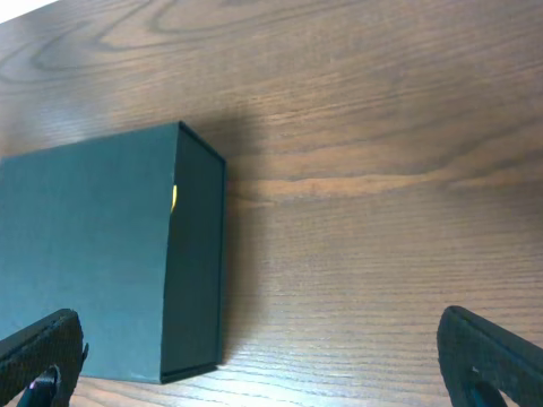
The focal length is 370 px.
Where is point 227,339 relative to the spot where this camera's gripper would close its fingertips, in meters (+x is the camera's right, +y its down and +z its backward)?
(-0.031, 0.077, -0.205)

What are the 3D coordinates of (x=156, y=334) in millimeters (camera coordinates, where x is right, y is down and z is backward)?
(-72, 82, -228)

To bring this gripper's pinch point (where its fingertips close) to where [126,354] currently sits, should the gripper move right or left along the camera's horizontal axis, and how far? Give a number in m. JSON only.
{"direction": "left", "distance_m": 0.089}

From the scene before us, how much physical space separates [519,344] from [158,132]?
0.255 m

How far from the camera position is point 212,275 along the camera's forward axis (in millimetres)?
297

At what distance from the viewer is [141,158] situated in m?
0.273

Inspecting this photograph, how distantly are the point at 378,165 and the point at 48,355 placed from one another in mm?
267

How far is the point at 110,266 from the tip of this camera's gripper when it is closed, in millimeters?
194

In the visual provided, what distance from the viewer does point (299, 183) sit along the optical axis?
31.7 centimetres

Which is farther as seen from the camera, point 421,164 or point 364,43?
point 364,43

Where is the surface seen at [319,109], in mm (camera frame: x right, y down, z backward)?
(43, -85, -331)

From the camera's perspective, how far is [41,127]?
0.456 meters

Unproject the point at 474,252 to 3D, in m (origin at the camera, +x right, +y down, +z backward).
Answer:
(0.141, 0.034, -0.260)

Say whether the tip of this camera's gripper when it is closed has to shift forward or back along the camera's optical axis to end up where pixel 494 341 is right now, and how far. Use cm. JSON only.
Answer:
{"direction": "back", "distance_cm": 1.9}

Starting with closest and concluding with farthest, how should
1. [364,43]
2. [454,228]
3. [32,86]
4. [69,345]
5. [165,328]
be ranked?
[69,345]
[165,328]
[454,228]
[364,43]
[32,86]

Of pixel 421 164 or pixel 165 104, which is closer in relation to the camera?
pixel 421 164

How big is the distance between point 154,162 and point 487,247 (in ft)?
0.797

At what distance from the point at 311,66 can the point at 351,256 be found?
18.2cm

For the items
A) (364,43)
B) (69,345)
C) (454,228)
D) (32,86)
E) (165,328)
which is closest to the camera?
(69,345)

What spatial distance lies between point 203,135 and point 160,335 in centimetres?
20.5

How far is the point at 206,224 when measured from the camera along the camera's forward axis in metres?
0.297

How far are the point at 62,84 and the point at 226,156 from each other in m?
0.282

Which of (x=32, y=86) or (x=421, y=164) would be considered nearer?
(x=421, y=164)

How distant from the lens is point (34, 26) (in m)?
0.529

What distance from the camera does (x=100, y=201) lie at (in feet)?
0.900

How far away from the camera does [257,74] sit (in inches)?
14.36

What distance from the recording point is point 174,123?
0.893 feet
